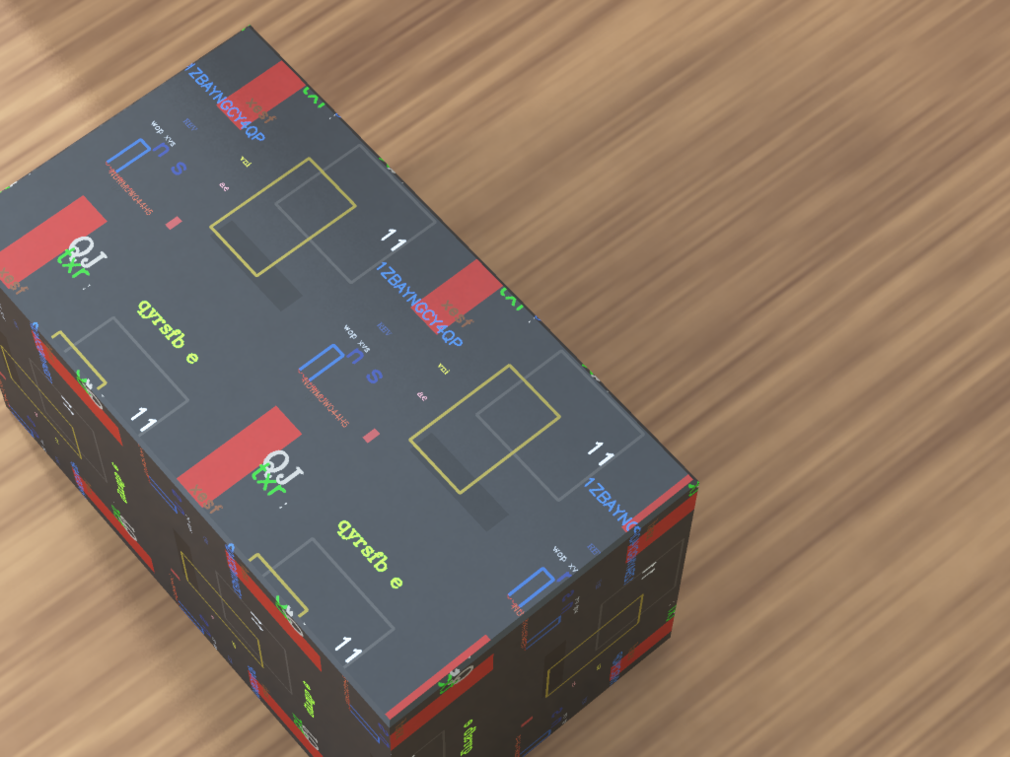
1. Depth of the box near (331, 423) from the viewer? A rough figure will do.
roughly 45 cm
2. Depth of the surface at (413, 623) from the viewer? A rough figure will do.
roughly 44 cm
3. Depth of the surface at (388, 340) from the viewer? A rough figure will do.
roughly 46 cm
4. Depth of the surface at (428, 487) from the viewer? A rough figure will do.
roughly 45 cm
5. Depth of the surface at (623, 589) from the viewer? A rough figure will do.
roughly 46 cm
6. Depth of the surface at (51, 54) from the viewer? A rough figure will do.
roughly 57 cm
